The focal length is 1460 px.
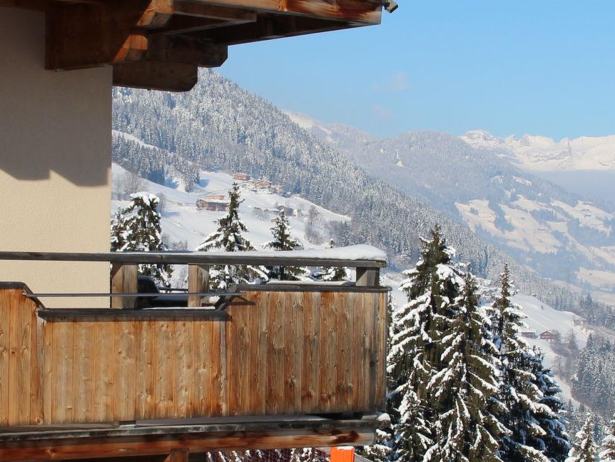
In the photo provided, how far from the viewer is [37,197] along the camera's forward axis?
1050 centimetres

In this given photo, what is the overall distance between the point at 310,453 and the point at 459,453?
1384 cm

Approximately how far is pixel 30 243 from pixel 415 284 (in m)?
45.4

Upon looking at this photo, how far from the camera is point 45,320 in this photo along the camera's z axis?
29.9ft

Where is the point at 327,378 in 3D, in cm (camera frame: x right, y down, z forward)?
(14, 102, 1016)

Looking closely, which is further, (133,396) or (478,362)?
(478,362)

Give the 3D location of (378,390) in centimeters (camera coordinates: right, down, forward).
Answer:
(50, 112, 1028)

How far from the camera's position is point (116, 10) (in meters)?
9.99

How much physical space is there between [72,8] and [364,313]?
9.77 ft

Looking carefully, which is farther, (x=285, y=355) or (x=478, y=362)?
(x=478, y=362)

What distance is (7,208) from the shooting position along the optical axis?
10364mm

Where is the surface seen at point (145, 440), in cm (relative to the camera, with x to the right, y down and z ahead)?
(-106, 137, 952)

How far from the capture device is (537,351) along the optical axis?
2243 inches

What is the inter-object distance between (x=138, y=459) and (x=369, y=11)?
142 inches

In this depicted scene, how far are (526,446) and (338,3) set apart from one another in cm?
4451

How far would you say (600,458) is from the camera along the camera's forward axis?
182ft

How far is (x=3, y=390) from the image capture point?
8918mm

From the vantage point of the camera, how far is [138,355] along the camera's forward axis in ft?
31.1

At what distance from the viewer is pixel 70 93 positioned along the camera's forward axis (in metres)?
10.7

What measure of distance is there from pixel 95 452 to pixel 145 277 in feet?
12.6

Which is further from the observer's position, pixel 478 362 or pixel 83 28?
pixel 478 362
